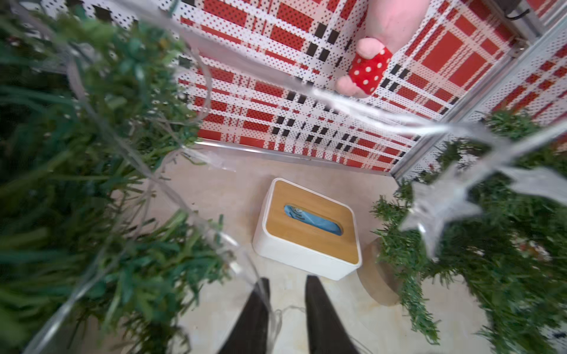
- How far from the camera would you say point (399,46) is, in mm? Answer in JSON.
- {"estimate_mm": 335}
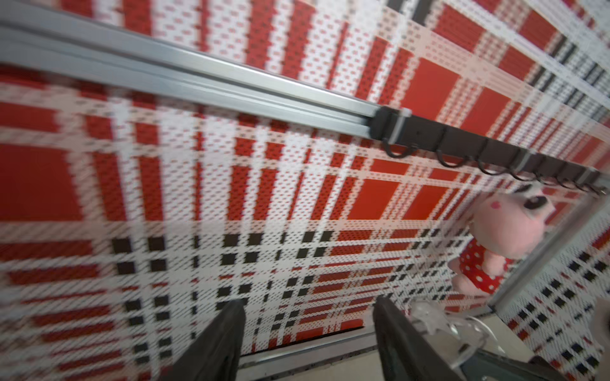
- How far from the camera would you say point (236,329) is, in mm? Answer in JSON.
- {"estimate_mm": 92}
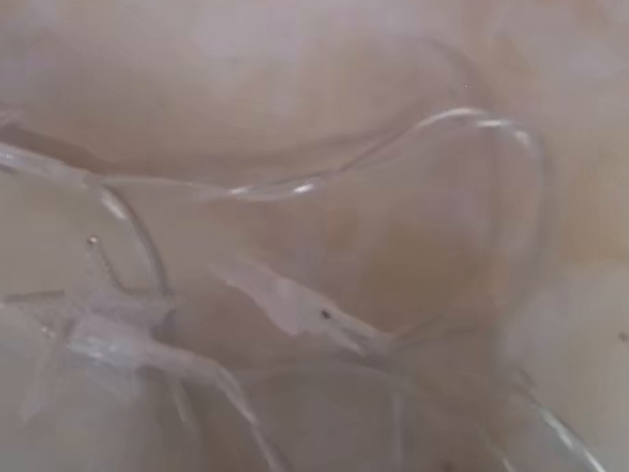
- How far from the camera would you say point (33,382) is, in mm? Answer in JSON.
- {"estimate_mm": 121}
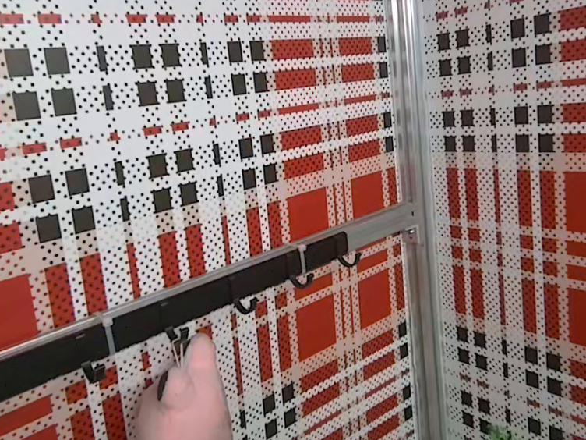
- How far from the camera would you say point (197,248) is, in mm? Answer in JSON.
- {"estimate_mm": 586}
